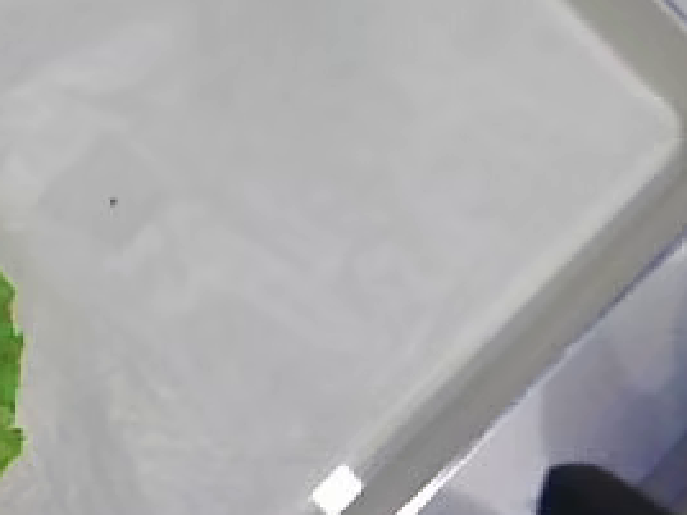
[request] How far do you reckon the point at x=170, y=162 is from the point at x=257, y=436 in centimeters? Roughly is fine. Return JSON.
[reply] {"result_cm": 9}
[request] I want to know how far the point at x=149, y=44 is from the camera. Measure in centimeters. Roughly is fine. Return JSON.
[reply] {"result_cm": 39}
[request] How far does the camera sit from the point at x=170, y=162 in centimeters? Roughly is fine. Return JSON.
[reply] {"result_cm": 38}
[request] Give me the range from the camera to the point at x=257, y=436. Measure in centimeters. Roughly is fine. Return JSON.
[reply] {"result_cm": 38}
